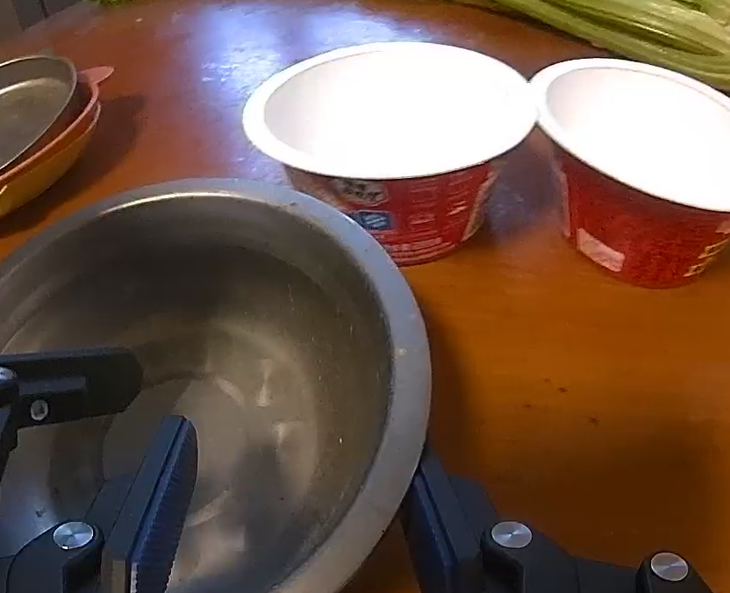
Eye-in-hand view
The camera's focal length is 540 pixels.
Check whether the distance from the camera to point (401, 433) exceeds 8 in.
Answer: Nope
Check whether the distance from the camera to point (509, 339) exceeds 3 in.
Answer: Yep
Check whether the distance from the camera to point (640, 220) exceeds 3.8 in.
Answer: Yep
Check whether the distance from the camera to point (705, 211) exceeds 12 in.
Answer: Nope
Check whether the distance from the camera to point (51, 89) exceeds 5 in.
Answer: Yep
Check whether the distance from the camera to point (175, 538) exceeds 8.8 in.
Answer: Nope
